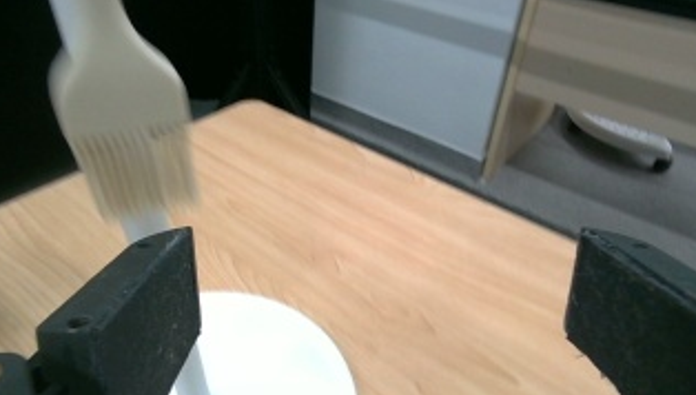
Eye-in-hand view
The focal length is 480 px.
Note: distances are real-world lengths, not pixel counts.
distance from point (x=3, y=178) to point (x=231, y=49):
0.79 meters
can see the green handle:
N
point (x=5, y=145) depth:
1.23 meters
